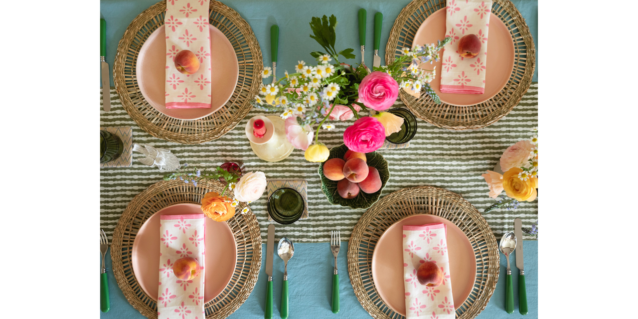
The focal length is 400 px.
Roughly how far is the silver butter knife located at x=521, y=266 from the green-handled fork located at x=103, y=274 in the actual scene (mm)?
1047
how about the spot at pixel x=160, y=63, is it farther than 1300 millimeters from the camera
No
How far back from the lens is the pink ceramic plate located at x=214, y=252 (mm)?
1007
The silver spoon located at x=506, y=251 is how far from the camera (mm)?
1003
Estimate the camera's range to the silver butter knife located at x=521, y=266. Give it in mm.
999
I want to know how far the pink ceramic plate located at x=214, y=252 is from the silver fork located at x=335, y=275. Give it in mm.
312
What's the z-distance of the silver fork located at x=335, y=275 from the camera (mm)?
1004
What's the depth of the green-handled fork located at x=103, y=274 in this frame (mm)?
1006
